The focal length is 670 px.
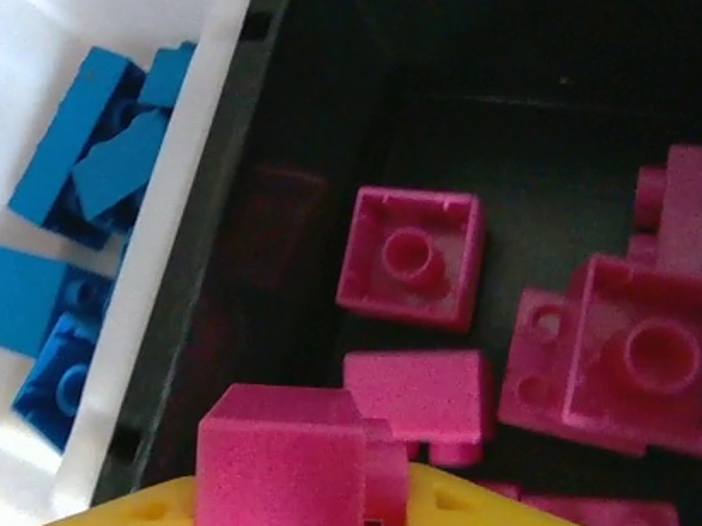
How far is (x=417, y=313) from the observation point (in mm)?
168

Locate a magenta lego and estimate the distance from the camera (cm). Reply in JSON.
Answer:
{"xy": [279, 513], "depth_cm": 6.8}

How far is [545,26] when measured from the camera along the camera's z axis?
0.516ft

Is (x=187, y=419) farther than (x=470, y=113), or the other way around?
(x=470, y=113)

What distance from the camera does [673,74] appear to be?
0.162 meters

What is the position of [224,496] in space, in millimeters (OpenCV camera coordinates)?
(-13, 24, 68)

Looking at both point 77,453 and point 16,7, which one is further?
point 16,7

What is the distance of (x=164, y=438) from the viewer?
128 millimetres

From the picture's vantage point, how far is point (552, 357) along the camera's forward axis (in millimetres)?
159

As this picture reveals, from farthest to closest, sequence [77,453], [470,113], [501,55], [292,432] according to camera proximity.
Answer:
[470,113], [501,55], [77,453], [292,432]

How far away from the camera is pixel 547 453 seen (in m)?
0.173

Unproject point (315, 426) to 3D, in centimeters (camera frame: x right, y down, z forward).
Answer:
(-0.4, 1.7, 6.9)

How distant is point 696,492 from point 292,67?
0.132 meters

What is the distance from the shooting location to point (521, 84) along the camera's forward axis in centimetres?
18.8

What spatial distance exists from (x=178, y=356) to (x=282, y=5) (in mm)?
75

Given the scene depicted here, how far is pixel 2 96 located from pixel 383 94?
127 millimetres

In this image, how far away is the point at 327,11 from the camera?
0.500ft

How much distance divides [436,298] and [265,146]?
6.1 centimetres

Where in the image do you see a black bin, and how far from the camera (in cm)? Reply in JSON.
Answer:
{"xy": [250, 231], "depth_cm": 14.3}
